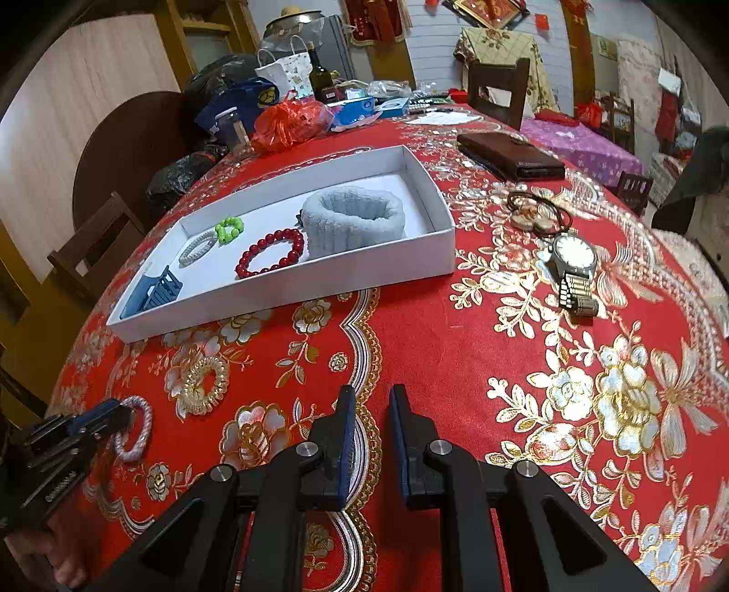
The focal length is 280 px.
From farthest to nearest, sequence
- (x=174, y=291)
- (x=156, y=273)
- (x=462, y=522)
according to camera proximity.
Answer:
(x=156, y=273)
(x=174, y=291)
(x=462, y=522)

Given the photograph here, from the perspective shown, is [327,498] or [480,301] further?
[480,301]

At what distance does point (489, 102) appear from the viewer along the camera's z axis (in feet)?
1.94

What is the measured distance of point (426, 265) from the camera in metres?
0.17

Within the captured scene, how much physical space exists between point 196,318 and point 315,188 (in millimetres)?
218

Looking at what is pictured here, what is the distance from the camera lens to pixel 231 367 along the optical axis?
16.9 cm

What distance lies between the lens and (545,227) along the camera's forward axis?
0.594ft

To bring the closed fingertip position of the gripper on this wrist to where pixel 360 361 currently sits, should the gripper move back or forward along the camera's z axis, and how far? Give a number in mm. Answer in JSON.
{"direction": "forward", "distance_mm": 21}

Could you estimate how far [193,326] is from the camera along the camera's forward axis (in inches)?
8.17

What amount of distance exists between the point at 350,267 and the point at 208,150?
1.21m

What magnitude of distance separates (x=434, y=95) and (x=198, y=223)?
92.7 cm

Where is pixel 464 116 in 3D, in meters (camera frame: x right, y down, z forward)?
(0.232, -0.489, 0.503)

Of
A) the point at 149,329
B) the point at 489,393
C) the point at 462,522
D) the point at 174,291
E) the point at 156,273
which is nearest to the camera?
the point at 462,522

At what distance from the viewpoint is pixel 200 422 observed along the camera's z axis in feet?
0.48

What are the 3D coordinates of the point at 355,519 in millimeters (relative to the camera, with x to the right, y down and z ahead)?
(-5, 83, 99)

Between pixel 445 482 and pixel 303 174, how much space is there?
13.72 inches

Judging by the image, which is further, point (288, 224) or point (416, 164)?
point (288, 224)

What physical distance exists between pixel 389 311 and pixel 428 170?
0.23 metres

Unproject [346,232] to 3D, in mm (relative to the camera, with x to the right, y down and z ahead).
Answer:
(-12, -53, 159)

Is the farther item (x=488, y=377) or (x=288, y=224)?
(x=288, y=224)

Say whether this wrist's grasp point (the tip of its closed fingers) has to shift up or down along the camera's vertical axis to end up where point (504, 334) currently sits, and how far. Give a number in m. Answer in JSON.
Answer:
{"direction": "up", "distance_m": 0.030}

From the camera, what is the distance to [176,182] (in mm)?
708

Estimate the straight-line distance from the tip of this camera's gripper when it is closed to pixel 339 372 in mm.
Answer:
27

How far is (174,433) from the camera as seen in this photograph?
14.3 cm

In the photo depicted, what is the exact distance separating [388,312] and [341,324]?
2.9 centimetres

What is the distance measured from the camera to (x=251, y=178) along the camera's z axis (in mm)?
478

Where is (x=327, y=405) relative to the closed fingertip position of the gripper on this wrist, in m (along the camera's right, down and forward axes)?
(-0.021, 0.005, 0.008)
